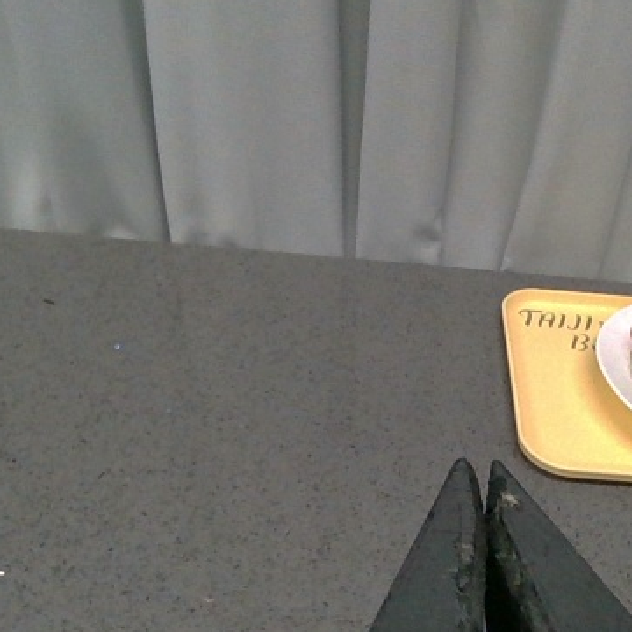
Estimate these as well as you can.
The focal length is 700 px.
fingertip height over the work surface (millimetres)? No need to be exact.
256

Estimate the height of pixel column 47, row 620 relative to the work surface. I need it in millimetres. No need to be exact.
0

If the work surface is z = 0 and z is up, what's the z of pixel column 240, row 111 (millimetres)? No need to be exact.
140

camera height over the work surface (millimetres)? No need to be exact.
329

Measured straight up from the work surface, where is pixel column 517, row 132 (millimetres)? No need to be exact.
140

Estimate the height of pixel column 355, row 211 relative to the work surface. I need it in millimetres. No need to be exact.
48

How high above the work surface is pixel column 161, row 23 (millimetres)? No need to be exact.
207

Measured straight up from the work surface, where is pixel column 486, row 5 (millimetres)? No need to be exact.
239

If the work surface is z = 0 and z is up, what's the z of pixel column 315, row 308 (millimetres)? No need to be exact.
0

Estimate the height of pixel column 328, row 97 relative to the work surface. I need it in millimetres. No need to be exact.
157

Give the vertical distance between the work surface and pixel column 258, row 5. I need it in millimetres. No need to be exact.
226

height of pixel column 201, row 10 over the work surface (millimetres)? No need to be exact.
220

